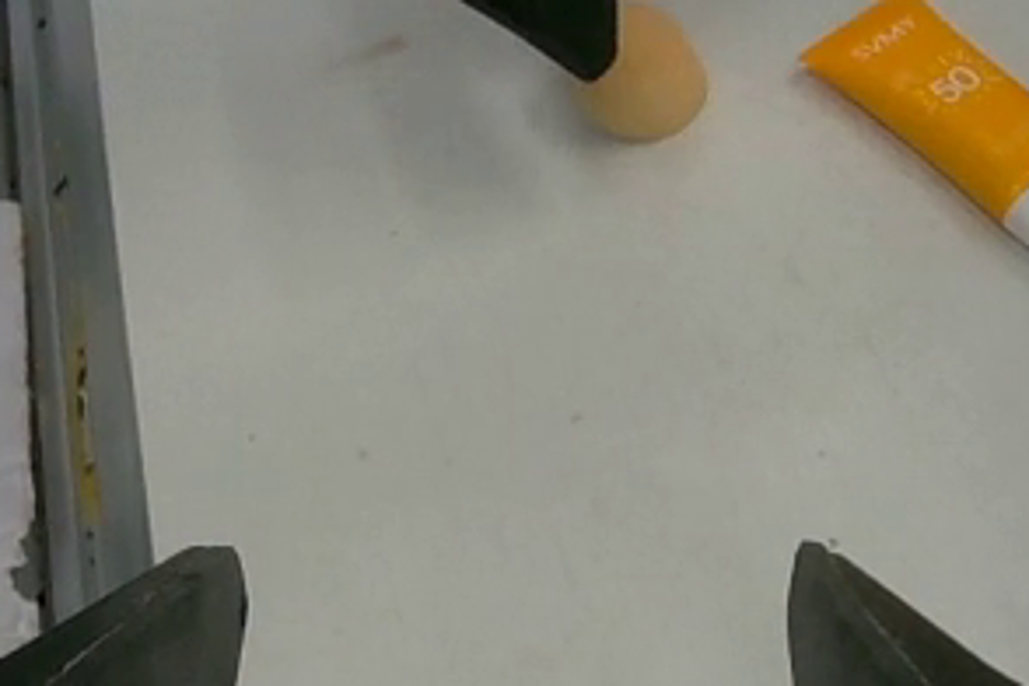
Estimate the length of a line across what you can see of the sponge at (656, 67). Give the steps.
Real size: about 3.9 cm
Edge pixels: (622, 138), (678, 25)
Size in the image = sqrt((678 - 622)^2 + (138 - 25)^2) = 126 px
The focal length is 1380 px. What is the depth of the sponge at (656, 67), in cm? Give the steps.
Distance = focal length * real size / size in the image = 1380 * 3.9 / 126 = 42.7 cm
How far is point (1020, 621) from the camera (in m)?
0.350
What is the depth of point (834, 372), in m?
0.393
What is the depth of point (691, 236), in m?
0.425
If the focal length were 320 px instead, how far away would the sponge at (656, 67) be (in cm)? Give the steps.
Distance = focal length * real size / size in the image = 320 * 3.9 / 126 = 9.9 cm
